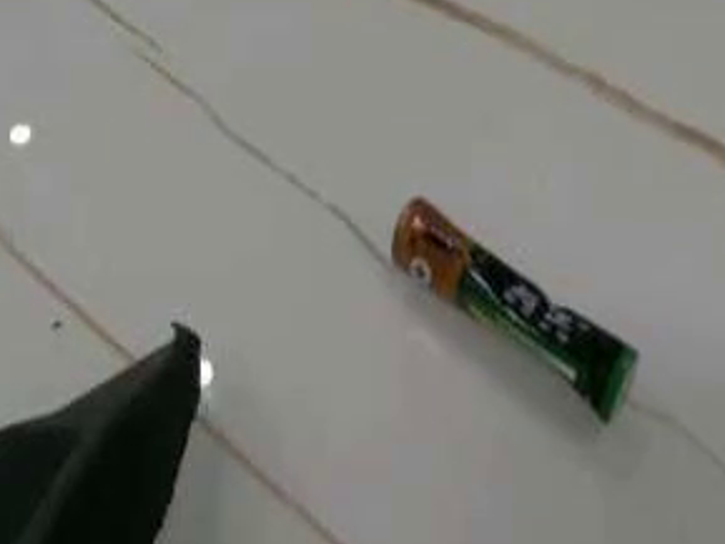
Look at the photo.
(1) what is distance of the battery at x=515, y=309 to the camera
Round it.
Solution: The camera is 13 cm from the battery at x=515, y=309.
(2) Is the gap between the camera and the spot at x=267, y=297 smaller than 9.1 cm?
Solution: nope
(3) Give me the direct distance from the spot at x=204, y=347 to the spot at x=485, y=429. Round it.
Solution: About 5 cm.
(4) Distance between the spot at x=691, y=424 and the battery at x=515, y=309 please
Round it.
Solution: roughly 3 cm
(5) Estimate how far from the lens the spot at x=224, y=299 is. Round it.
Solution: 14 cm.
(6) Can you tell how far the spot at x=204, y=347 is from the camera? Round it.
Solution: It's roughly 14 cm from the lens.
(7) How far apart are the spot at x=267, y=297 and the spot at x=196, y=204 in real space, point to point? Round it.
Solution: It's about 2 cm.
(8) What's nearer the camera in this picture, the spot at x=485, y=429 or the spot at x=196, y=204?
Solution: The spot at x=485, y=429 is nearer.
